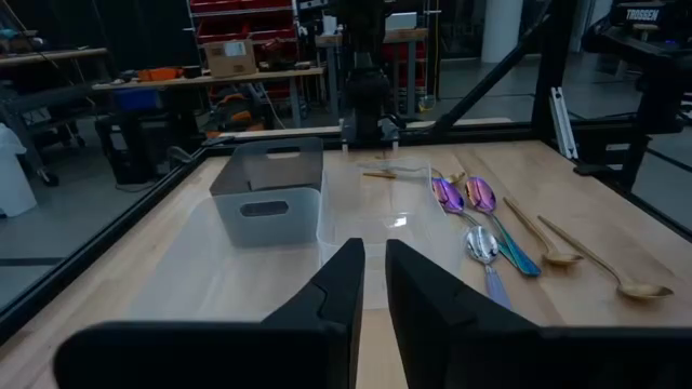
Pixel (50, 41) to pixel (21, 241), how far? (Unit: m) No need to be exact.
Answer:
2.79 meters
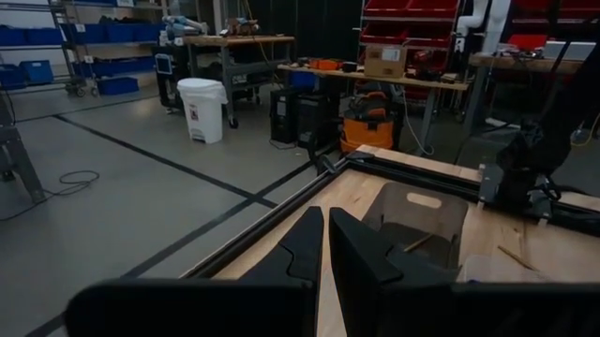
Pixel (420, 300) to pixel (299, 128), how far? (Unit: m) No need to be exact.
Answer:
3.28 meters
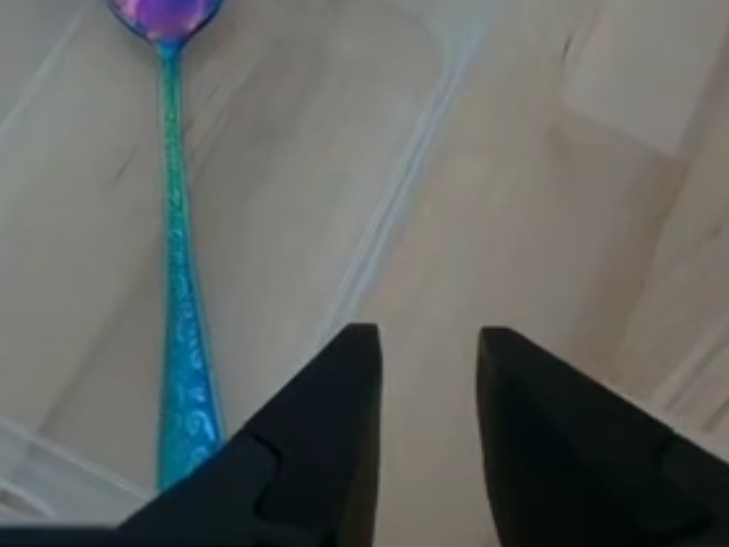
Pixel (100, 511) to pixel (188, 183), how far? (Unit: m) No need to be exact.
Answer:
0.10 meters
